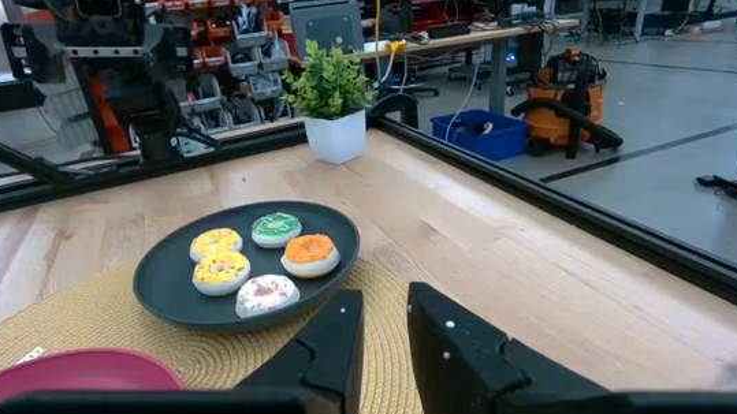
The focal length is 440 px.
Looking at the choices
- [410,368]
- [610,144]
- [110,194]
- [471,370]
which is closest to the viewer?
[471,370]

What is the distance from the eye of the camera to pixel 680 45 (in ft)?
18.66

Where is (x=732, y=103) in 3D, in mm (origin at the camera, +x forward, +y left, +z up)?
(3430, -2670, 761)

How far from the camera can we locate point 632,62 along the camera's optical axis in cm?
505.5

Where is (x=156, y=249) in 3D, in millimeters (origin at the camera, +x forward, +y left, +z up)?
(393, 195, -39)

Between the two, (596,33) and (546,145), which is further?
(596,33)

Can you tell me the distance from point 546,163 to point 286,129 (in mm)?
2234

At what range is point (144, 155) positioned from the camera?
66.1 cm

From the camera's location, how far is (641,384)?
0.26 meters

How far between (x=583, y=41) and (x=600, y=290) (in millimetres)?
5974

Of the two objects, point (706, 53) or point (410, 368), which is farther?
point (706, 53)

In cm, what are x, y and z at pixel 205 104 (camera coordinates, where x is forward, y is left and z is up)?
(207.9, 77.7, 48.7)

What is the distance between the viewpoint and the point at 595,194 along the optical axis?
224.0cm

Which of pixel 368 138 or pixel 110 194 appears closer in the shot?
pixel 110 194

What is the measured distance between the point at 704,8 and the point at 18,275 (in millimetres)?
7044

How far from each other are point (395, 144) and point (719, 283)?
0.46 meters

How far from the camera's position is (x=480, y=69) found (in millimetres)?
3830

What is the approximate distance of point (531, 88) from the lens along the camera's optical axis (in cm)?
280.7

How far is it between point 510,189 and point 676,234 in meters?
1.74

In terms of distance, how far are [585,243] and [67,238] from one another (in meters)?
0.55

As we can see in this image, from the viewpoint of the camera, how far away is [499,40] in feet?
9.30

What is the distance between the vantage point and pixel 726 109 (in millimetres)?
3307

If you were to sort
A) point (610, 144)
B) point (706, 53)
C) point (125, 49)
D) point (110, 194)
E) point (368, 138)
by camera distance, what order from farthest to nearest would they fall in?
point (706, 53) > point (610, 144) > point (368, 138) > point (110, 194) > point (125, 49)
